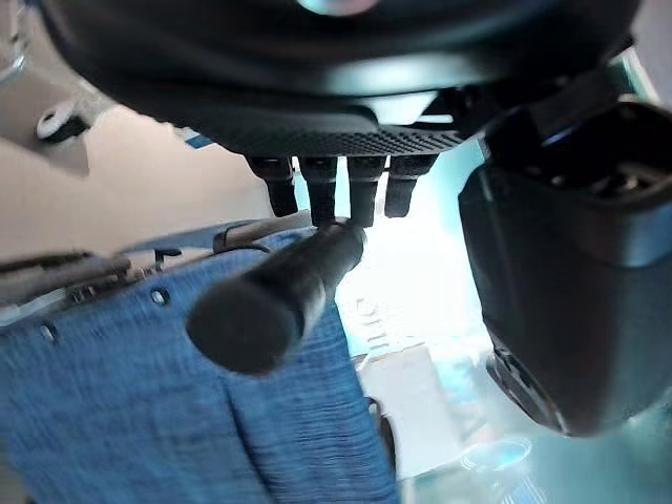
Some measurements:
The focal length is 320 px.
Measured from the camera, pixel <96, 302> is 21.8 cm away.
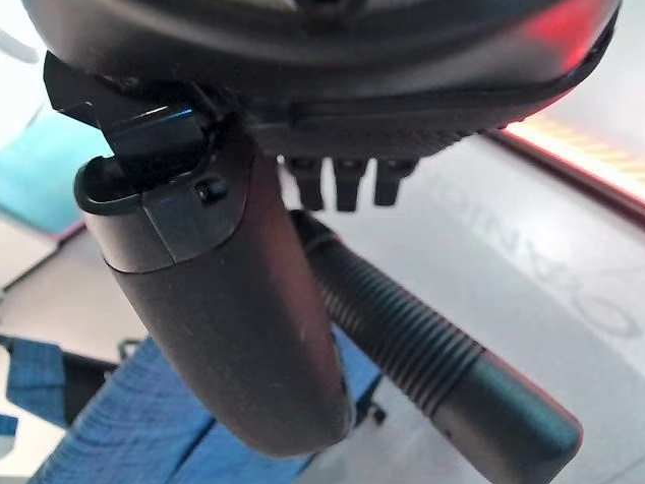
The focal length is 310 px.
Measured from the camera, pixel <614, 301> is 68.7 cm away.
